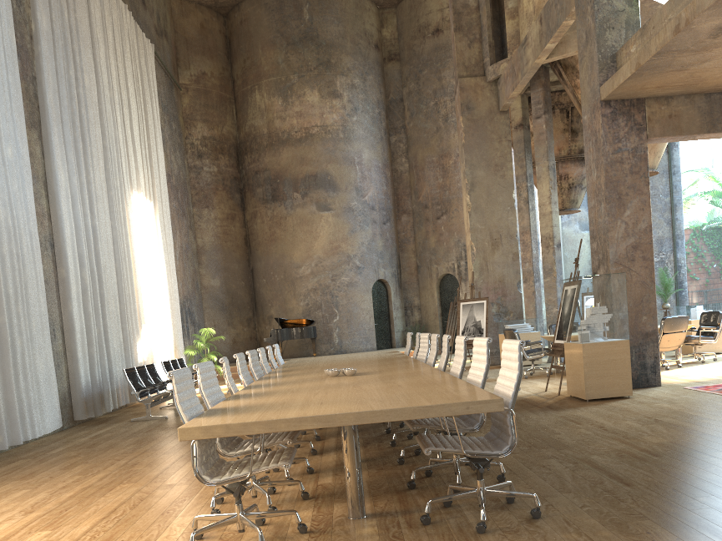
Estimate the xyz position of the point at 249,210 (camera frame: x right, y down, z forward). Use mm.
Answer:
(-3619, -1901, 24680)

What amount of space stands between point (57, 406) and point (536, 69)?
10.3m

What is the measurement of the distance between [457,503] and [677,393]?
550 cm

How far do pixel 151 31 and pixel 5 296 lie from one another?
13.1 metres

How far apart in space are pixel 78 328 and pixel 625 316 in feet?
167

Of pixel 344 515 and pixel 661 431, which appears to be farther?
pixel 661 431

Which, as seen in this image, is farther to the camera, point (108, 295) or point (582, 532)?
point (108, 295)

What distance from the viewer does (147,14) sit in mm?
20407

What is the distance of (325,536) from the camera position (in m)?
4.02

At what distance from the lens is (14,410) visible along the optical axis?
9.01 m

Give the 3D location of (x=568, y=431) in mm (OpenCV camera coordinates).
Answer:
(1983, 1526, 6829)

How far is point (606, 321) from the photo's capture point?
28.6 m

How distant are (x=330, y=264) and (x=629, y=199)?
1407 cm

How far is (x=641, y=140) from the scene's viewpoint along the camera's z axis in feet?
32.8

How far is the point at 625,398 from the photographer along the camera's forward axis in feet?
29.0

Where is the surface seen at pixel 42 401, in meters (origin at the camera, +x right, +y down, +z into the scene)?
(-4.35, 1.79, 10.00)

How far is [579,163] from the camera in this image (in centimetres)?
1882

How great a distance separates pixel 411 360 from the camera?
782 cm

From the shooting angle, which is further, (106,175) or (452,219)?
(452,219)

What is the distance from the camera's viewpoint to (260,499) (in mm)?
5099

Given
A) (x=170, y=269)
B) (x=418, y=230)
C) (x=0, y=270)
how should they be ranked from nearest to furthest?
(x=0, y=270) → (x=170, y=269) → (x=418, y=230)

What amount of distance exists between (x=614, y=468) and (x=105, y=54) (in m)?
13.6

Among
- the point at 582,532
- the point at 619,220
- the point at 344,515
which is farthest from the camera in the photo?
the point at 619,220
